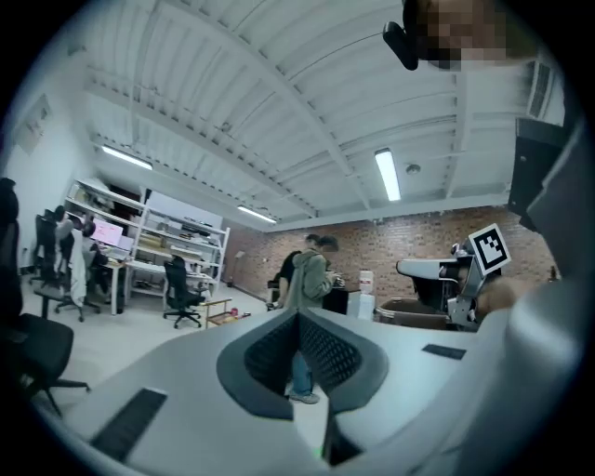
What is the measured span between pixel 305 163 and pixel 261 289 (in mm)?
5629

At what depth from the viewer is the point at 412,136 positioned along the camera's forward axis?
172.6 cm

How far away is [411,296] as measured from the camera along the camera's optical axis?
2740mm

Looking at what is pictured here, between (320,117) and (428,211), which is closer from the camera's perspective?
(320,117)

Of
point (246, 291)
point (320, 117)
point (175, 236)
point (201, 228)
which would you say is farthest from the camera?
point (246, 291)

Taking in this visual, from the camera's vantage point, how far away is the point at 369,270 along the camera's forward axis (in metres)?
3.63

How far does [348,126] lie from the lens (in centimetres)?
193.9

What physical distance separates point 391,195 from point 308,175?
2.05 m

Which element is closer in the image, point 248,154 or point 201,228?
point 248,154

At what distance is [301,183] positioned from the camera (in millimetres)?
3823

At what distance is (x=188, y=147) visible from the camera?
2.60 m

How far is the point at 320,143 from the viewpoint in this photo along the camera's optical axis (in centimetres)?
241.1

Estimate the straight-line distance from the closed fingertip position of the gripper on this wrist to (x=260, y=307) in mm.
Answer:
5420

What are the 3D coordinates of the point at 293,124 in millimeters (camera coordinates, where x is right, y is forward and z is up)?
(-141, 2063, 1986)

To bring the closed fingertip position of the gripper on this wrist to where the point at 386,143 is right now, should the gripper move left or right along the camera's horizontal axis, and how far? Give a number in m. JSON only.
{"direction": "right", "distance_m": 1.553}

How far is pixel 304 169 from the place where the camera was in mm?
3229

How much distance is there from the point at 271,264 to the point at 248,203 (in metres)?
2.91

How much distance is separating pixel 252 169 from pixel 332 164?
203.1 centimetres

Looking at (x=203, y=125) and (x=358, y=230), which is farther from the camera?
(x=358, y=230)

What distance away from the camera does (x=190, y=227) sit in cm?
425.5

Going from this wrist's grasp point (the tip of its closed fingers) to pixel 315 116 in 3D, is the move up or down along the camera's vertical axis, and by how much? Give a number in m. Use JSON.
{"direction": "up", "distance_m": 1.930}

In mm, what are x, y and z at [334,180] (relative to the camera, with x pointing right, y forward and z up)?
(865, 3484, 1483)

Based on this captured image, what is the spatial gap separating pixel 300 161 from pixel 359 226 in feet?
8.57

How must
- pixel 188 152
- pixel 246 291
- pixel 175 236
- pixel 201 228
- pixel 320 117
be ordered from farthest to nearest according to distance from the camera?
pixel 246 291, pixel 201 228, pixel 175 236, pixel 188 152, pixel 320 117

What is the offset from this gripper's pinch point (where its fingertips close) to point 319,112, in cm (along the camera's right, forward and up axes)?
(27.7, 167.1, 202.7)

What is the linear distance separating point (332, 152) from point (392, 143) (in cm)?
116.5

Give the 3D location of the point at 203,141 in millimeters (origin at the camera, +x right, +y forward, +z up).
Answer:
(-2170, 2360, 2109)
